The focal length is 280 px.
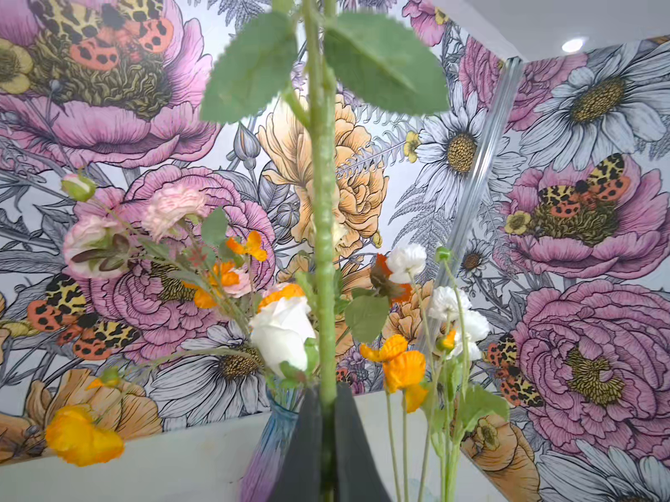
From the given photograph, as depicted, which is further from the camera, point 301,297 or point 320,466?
point 301,297

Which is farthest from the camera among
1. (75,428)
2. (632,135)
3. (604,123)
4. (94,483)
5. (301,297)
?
(604,123)

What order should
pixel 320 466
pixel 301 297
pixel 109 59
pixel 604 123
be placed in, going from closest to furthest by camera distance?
pixel 320 466
pixel 301 297
pixel 109 59
pixel 604 123

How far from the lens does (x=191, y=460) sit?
0.524 m

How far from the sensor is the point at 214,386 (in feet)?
1.994

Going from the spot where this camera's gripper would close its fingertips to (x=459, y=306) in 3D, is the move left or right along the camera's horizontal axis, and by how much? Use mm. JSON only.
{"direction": "right", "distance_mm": 140}

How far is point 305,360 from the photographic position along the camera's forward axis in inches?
8.43

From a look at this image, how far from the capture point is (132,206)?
0.448 m

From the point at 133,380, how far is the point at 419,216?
2.389ft

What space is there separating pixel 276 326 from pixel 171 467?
49.3cm

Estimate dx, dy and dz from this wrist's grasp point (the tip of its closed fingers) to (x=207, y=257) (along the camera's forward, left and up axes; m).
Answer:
(0.271, 0.165, 0.040)

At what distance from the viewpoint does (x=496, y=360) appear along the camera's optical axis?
75.1 centimetres

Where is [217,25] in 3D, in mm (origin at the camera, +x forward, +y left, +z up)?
(436, 189, 338)

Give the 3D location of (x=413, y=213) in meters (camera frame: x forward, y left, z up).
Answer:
(0.765, -0.212, 0.095)

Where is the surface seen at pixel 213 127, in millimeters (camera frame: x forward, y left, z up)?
(474, 209, 199)

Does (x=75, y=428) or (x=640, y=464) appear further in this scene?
(x=640, y=464)

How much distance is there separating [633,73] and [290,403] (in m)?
0.891

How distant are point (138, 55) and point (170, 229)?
27.2 cm

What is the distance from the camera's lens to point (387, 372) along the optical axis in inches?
11.69

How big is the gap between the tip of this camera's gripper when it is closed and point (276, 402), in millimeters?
357

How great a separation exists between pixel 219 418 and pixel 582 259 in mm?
860

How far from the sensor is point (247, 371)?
64.0 centimetres

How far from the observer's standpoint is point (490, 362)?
2.504ft

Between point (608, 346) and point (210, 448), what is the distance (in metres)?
0.811

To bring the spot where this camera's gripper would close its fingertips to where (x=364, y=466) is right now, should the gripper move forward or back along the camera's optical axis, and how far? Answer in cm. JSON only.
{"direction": "back", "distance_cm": 3.2}

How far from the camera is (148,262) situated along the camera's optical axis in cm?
48.0
